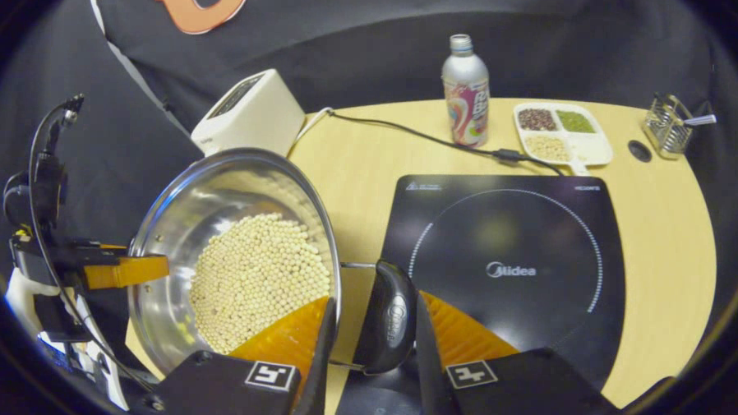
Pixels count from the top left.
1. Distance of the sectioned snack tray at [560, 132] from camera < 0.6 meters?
yes
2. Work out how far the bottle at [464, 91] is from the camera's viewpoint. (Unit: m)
0.312 meters.
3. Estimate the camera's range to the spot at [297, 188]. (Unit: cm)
Roughly 20.6 centimeters from the viewpoint.
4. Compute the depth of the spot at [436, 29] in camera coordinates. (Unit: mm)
Roughly 420 millimeters from the viewpoint.
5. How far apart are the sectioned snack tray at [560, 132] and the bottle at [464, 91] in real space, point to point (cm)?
It's about 19.9 centimeters.
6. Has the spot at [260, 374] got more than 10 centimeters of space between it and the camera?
no
